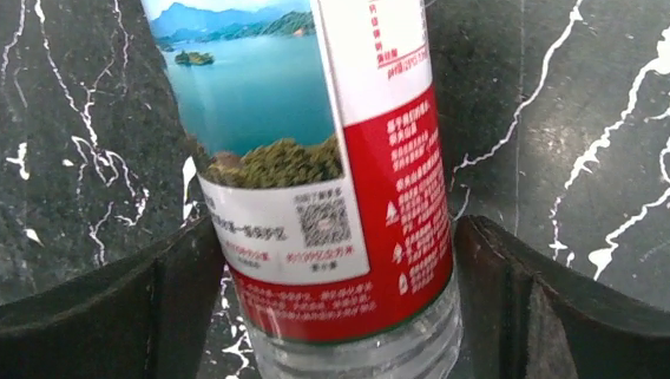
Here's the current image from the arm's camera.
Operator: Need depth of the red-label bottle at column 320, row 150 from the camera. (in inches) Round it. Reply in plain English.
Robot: 4 inches or so.
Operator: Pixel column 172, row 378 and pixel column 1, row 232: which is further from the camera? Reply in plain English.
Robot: Looks like pixel column 1, row 232.
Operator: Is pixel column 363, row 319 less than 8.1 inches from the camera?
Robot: yes
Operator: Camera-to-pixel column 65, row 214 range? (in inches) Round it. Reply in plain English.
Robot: 8 inches from the camera.
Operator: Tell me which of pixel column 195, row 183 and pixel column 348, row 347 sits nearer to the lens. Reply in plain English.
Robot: Pixel column 348, row 347 is in front.
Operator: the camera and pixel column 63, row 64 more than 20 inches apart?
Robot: no
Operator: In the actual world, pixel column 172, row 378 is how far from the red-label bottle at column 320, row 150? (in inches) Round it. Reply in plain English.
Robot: The distance is about 2 inches.
